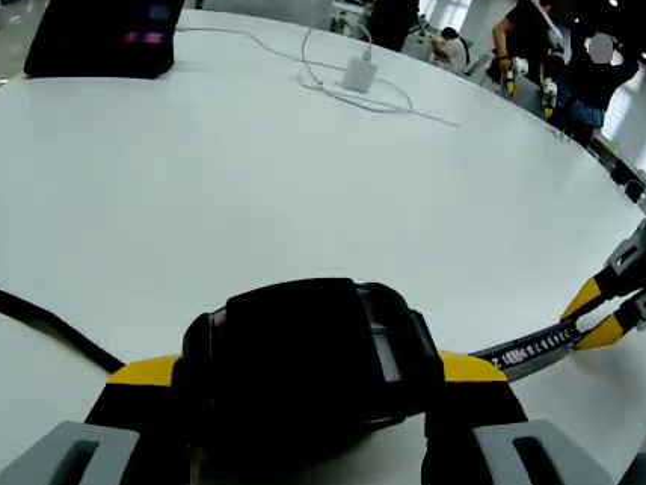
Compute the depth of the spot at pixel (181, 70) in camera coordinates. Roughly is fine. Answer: 14 inches
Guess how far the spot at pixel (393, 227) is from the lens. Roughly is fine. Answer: 10 inches
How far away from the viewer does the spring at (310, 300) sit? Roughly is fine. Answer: no spring in view
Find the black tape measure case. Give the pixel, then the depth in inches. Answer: (301, 364), 3 inches
